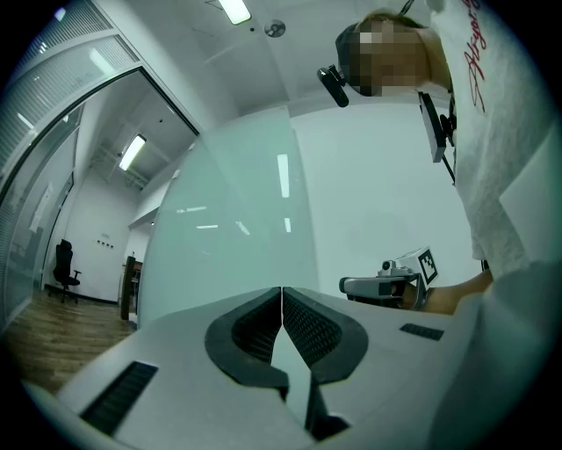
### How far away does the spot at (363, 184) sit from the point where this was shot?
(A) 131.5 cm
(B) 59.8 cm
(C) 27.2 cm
B

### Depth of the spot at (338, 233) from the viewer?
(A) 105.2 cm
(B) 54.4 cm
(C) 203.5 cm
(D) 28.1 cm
B

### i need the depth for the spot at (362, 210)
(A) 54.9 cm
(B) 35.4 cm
A

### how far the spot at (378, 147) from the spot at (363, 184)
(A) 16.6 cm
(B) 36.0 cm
B

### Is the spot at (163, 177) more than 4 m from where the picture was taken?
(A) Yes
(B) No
B

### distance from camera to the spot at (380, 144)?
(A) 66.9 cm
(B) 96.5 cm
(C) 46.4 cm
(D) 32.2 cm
A

